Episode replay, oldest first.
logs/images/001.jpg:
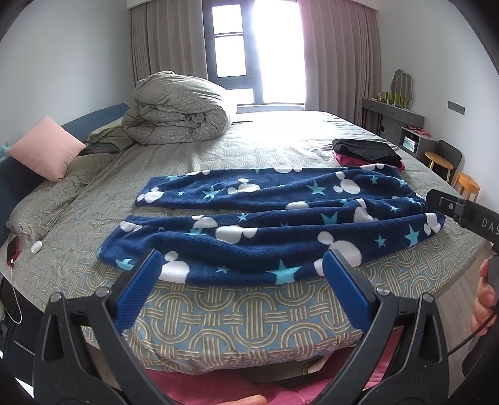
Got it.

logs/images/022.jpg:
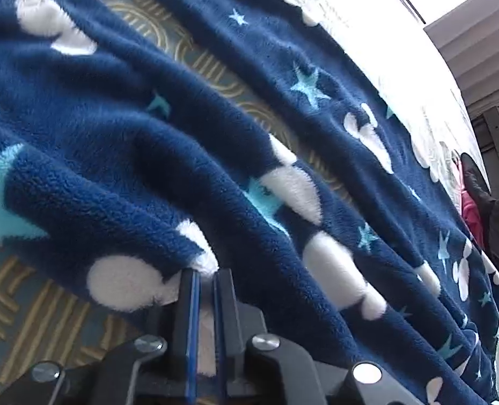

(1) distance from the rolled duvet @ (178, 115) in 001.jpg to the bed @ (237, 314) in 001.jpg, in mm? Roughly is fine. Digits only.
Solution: 977
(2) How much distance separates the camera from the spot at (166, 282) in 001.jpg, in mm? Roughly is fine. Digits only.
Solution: 287
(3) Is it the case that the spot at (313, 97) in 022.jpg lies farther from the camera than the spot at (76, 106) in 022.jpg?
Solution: Yep.
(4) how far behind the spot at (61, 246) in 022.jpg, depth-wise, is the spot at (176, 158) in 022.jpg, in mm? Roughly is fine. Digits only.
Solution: 52
